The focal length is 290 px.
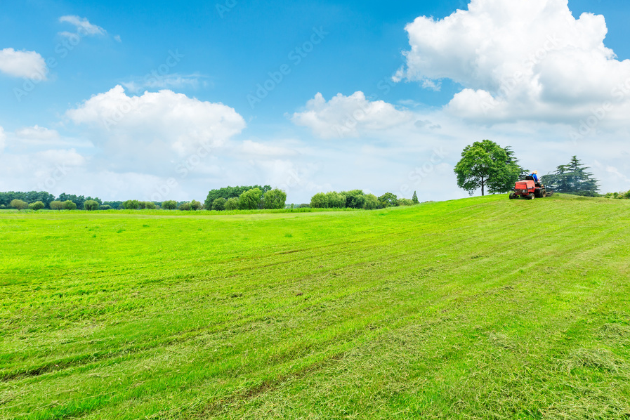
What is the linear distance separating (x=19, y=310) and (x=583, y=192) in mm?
61176

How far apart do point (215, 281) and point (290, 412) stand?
17.0 feet

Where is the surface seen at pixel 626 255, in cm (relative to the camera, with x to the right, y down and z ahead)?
(981, 144, 879)

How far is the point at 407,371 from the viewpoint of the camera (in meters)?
3.58

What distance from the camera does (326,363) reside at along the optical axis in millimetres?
3805

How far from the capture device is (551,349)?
13.0 ft

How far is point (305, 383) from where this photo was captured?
345 centimetres

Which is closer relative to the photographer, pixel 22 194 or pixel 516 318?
pixel 516 318

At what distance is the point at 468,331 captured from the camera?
4.55 m

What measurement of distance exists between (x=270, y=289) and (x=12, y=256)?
922 centimetres

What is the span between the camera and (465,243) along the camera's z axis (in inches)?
457

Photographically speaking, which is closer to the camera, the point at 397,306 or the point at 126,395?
the point at 126,395

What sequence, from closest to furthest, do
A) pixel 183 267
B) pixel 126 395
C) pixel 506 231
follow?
pixel 126 395 < pixel 183 267 < pixel 506 231

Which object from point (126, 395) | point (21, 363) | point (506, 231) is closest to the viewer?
point (126, 395)

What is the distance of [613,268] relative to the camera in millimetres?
7521

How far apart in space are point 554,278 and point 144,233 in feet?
53.7

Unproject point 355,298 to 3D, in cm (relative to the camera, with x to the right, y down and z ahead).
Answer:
(86, 188, 615)

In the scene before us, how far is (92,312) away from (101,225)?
14146mm

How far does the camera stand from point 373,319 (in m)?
5.07

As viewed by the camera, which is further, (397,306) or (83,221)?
(83,221)

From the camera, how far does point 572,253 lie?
366 inches

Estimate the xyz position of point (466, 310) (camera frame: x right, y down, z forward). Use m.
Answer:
(2.81, 1.87, 5.31)

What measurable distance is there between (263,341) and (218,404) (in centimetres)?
131
